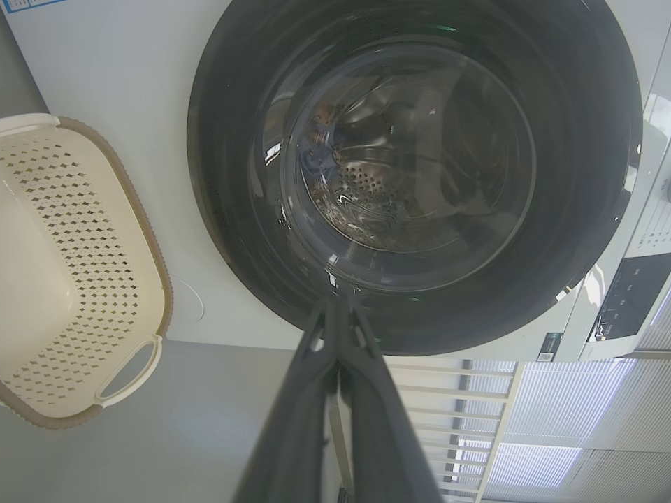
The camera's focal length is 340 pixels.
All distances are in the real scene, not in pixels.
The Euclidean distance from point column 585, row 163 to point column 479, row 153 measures 10.2 cm.
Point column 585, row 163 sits 30.5 cm from the camera.
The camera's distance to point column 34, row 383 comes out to 38.1 cm.
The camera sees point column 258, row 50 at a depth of 31.4 cm.
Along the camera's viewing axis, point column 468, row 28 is 29.2 cm out.
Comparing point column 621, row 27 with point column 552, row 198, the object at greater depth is point column 552, row 198.
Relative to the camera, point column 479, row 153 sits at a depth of 37.1 cm.
